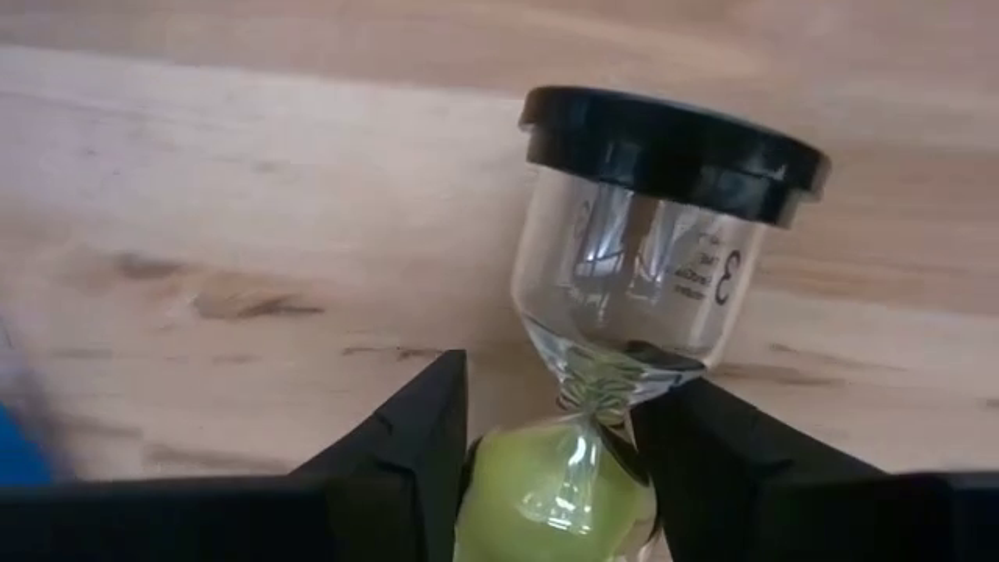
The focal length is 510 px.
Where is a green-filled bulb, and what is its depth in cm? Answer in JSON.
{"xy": [556, 506], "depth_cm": 7.7}
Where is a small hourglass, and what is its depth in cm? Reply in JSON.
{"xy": [671, 178], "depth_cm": 6.4}
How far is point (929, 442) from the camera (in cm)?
10.4
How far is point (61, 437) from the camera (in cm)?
11.3
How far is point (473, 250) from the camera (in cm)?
10.5
